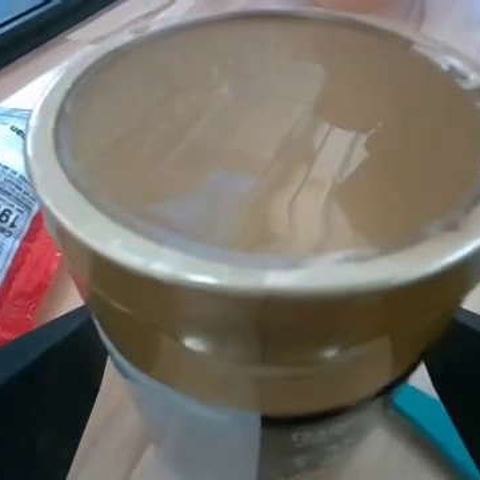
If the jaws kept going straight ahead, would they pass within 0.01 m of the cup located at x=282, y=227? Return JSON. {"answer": false}
